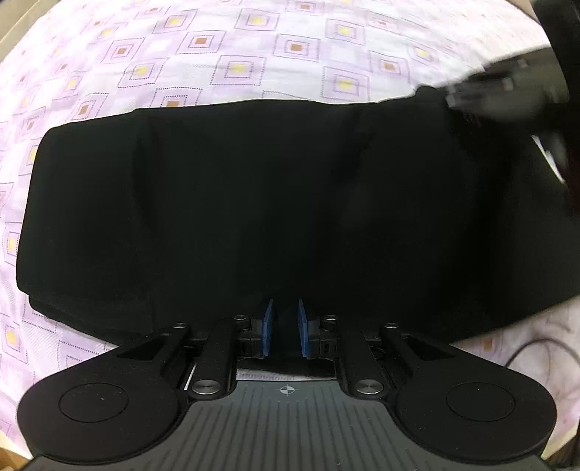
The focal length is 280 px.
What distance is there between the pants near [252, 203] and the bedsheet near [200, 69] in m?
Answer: The bedsheet near [200, 69] lies at a distance from the pants near [252, 203] of about 0.124 m.
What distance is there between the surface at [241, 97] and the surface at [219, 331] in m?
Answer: The surface at [219, 331] lies at a distance from the surface at [241, 97] of about 0.150 m.
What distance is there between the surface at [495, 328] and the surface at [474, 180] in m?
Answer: The surface at [474, 180] lies at a distance from the surface at [495, 328] of about 0.110 m.
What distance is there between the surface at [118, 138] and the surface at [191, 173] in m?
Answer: The surface at [191, 173] lies at a distance from the surface at [118, 138] of about 0.064 m.
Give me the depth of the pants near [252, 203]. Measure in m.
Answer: Seen from the camera, the pants near [252, 203] lies at a depth of 0.143 m.
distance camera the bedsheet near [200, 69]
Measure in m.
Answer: Along the camera's viewing axis, the bedsheet near [200, 69] is 0.174 m out.
